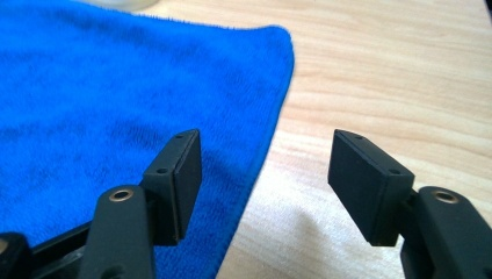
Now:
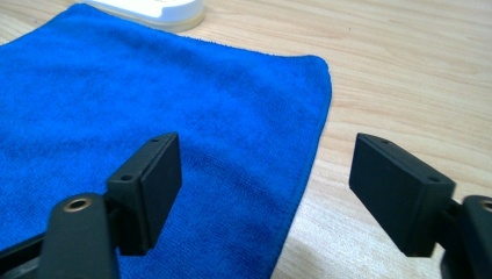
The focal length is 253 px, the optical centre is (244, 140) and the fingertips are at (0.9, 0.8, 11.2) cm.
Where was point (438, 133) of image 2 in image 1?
[403, 96]
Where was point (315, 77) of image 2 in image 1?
[276, 48]
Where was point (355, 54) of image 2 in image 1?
[320, 23]
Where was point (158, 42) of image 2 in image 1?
[108, 21]
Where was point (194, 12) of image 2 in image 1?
out of view
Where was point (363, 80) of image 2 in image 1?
[328, 48]
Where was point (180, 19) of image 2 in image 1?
out of view
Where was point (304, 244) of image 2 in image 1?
[262, 218]
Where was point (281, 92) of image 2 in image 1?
[239, 64]
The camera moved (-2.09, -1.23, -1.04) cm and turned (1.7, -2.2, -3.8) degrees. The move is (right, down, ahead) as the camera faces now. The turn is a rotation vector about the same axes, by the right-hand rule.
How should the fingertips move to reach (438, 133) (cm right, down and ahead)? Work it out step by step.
In image 1: (403, 96)
Lens distortion: small
With the camera's turn undone = (403, 96) rotated by (-1.7, 2.2, 3.8) degrees = (419, 114)
Shift in x = 419 - 438 = -19 px
Pixels from centre = 419 - 244 = 175 px
Depth = (focal length * move right - pixels from centre * move ahead) / shift = (253 * (-2.09) - 175 * (-1.04)) / (-19) = (-528.77 - (-182)) / (-19) = -346.77 / (-19) = 18.3 cm
Right of the camera: about 14.2 cm
Down from the camera: about -0.5 cm
From the fingertips = (right, down, depth) - fingertips = (14.2, -0.5, 18.3) - (0.9, 0.8, 11.2) = (13.3, -1.3, 7.1) cm
Between the fingers? no
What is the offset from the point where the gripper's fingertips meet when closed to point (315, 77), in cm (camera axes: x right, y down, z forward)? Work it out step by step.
In image 1: (276, 48)
Lens distortion: small
With the camera's turn undone = (276, 48) rotated by (-1.7, 2.2, 3.8) degrees = (291, 59)
Shift in x = 291 - 315 = -24 px
Pixels from centre = 291 - 244 = 47 px
Depth = (focal length * move right - pixels from centre * move ahead) / shift = (253 * (-2.09) - 47 * (-1.04)) / (-24) = (-528.77 - (-48.88)) / (-24) = -479.89 / (-24) = 20.0 cm
Right of the camera = (x - centre x) * depth / focal length = (315 - 244) * 20.0 / 253 = 5.6 cm
Down from the camera = (y - centre y) * depth / focal length = (77 - 140) * 20.0 / 253 = -5.0 cm
From the fingertips = (right, down, depth) - fingertips = (5.6, -5.0, 20.0) - (0.9, 0.8, 11.2) = (4.7, -5.8, 8.8) cm
Between the fingers? no
